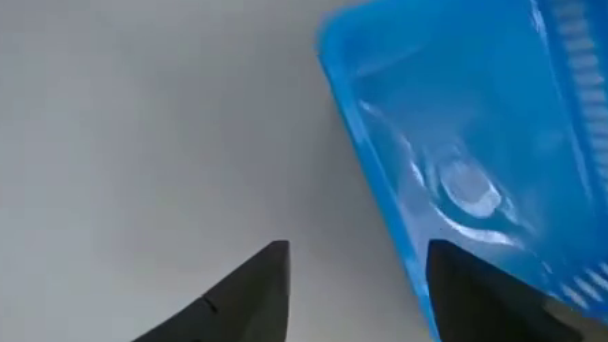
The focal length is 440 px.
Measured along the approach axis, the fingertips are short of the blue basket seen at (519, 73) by 94 mm.
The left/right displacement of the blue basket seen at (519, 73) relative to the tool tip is 69 mm right.
